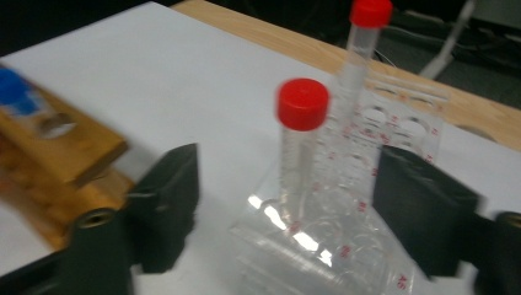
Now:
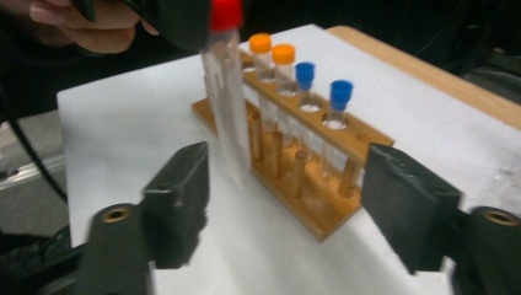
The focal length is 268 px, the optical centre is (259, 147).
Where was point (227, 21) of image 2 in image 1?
moved
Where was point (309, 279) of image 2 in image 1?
out of view
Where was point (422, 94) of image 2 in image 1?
[259, 60]
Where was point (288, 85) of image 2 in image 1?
out of view
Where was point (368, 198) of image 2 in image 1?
on the gripper
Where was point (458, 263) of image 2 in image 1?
on the gripper
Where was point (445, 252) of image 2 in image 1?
on the gripper
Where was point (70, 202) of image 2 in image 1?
out of view
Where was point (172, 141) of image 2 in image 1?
out of view
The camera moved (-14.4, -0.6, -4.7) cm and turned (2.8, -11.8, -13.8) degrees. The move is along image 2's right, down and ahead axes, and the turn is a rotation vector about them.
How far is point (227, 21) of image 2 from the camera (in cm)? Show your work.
Same point in image 1: it moved, so can't triangulate
Estimated depth ≈ 9.7 cm
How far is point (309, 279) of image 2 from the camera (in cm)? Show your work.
Same point in image 1: out of view, so can't triangulate
Estimated depth ≈ 21.6 cm
